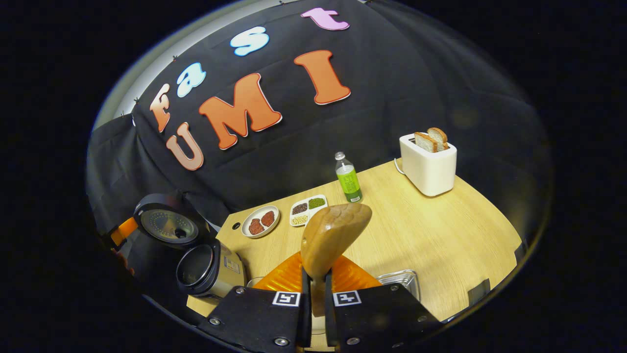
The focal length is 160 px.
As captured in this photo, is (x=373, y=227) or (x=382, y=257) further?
(x=373, y=227)

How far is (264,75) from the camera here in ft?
1.661

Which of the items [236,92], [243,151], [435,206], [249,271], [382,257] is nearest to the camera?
[382,257]

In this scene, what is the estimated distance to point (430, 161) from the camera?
34.3cm

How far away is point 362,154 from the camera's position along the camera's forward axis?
72.8cm

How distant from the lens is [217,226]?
1016 millimetres

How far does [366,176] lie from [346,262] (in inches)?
24.24

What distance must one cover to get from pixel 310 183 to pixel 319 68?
637 millimetres

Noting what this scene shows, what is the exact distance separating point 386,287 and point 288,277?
65mm

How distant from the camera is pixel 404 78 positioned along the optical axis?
0.490 meters

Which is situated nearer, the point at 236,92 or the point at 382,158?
the point at 236,92

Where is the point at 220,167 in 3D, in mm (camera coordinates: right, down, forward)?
(-521, -79, 754)

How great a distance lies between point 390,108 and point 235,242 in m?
1.002

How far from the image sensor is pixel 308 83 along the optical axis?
21.35 inches

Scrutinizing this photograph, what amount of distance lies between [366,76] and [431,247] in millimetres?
742

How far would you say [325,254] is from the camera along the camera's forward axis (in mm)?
84

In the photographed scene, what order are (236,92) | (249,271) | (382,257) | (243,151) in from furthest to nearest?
(243,151) > (236,92) > (249,271) > (382,257)

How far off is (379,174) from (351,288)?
0.642 meters

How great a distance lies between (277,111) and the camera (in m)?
0.612

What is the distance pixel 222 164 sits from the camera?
2.445 ft

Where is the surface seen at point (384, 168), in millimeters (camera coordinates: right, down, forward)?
(324, -62, 683)

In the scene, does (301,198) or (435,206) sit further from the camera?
(301,198)

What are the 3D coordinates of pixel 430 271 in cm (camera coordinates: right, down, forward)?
(25.2, 22.6, 21.3)
